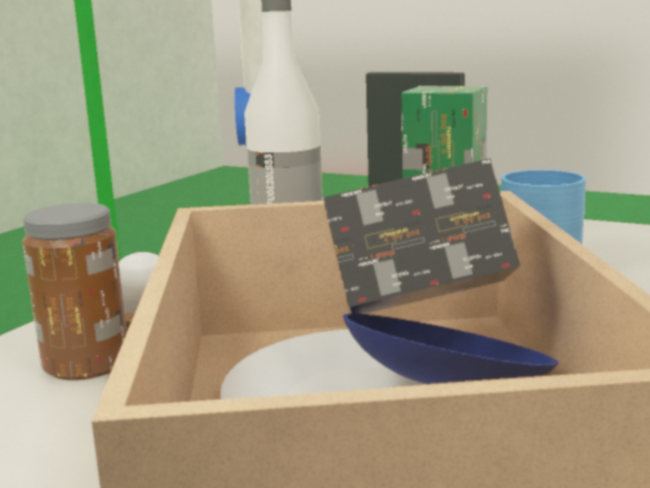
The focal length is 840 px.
(1) The jar at column 75, row 289 and the bowl at column 441, row 361: which of them is farther from the lens?
Solution: The jar.
(2) Camera distance of the box at column 421, row 237? Measure in cm.
Solution: About 58.7 cm.
(3) Say how far the bowl at column 441, row 361 is from the box at column 421, row 237. Measure in cm.
Solution: About 10.4 cm.
(4) How far back from the lens is the spot at column 404, row 76? Measure in cm.
Solution: About 201.7 cm.
(5) I want to know how far the spot at column 229, row 451 is from the camera. Measure in cm.
Solution: About 37.1 cm.
(6) How far would I have to move to get from the spot at column 404, row 76 to the spot at column 457, row 265 in a straight line? Measure in cm.
Solution: About 149.7 cm.
(7) Would you say the spot at column 69, row 459 is behind the spot at column 254, row 49, depth-wise, from the camera's view?
Solution: No.
(8) Who is nearer to the camera, the spot at column 386, row 466 or the spot at column 457, row 265?
Solution: The spot at column 386, row 466.
